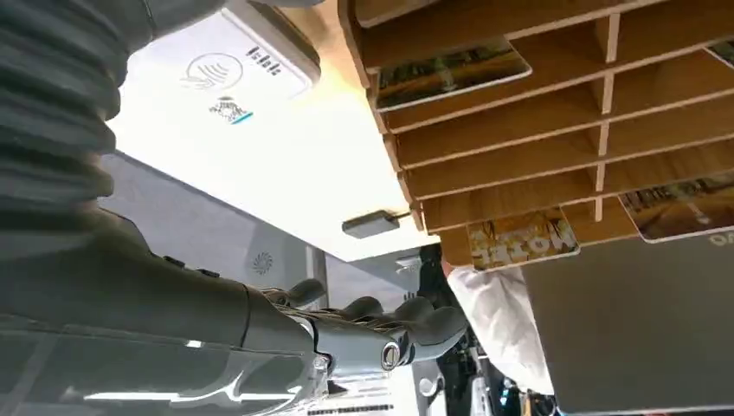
What's the z-distance of the white sensor at (x=231, y=61) from the camera (millimetres)?
205 mm.
how far past the spot at (x=688, y=76) is the spot at (x=551, y=298), depth-wise
Use millimetres.
148 mm.
camera to the spot at (x=396, y=137) distance pls
Use millimetres.
204 mm.
Which one is more distant from the lens: the spot at (x=645, y=386) or the spot at (x=605, y=270)?
The spot at (x=605, y=270).
Compute the norm of the vector from the spot at (x=605, y=270) to the spot at (x=563, y=46). Use millimetres.
219 mm.
Checking: how far is the spot at (x=563, y=46) from my camera right now (millimetres)?
168 mm.
Not the pixel distance, the real one: how far is the white sensor at (x=231, y=61) from the spot at (x=665, y=38) (millimetres)?
204 mm.
The spot at (x=665, y=38) — depth (millimetres)?
152 mm.
